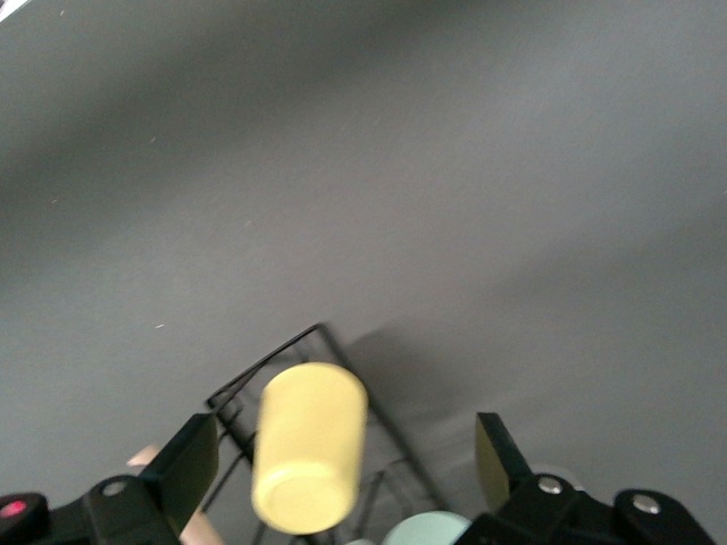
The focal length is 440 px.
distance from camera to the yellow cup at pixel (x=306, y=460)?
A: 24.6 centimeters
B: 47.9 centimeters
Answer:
A
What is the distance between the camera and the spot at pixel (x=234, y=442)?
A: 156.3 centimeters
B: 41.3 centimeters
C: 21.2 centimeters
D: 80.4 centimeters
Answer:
B
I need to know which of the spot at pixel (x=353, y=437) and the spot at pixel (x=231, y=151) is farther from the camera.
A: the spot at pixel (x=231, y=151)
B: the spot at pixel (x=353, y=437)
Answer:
A
